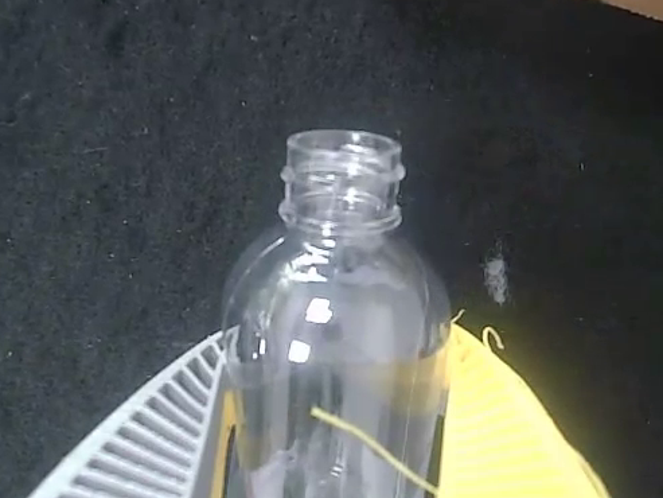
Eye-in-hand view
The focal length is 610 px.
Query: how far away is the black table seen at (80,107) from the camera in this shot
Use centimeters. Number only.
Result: 17.2
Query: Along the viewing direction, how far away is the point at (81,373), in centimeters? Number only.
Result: 17.7
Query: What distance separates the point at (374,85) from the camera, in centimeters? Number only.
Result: 17.1
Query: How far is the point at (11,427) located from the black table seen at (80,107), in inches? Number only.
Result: 3.7
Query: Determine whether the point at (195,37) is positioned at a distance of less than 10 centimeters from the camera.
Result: no
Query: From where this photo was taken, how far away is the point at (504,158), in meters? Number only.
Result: 0.173
